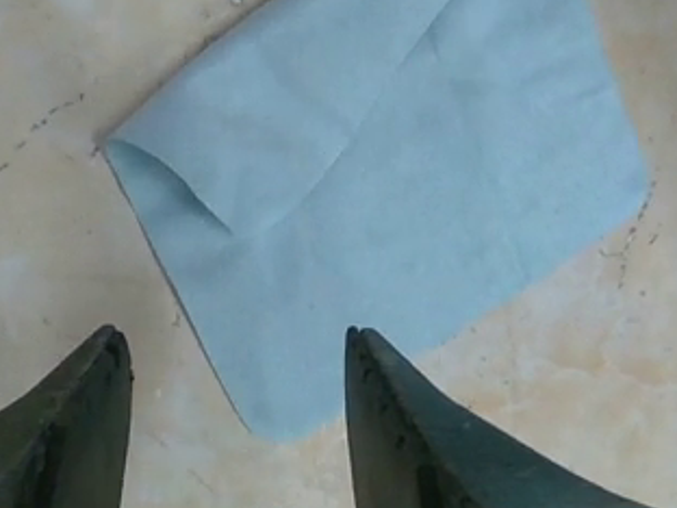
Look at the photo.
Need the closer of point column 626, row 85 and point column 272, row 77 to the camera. point column 272, row 77
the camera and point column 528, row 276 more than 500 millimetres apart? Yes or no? no
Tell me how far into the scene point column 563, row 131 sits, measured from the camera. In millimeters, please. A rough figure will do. 236
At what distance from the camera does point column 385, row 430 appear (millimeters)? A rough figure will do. 112
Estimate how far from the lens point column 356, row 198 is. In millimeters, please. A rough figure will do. 209
